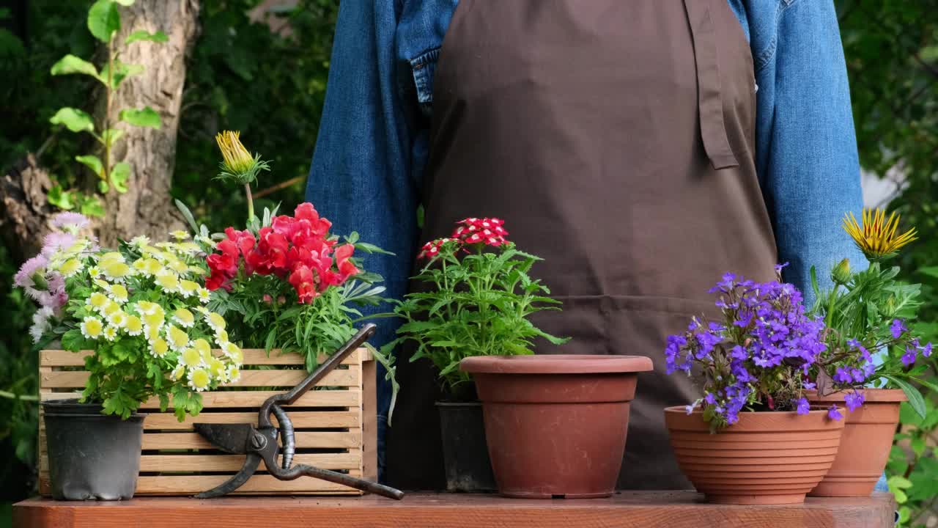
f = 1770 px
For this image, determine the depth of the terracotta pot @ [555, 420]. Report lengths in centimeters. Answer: 153 cm
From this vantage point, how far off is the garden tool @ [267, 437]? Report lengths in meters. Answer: 1.56 m
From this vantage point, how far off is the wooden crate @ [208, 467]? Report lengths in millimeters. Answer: 1570 mm
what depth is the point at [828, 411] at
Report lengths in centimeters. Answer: 148 cm
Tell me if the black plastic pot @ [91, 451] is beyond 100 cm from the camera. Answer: yes
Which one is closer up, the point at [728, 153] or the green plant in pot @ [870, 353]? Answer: the green plant in pot @ [870, 353]
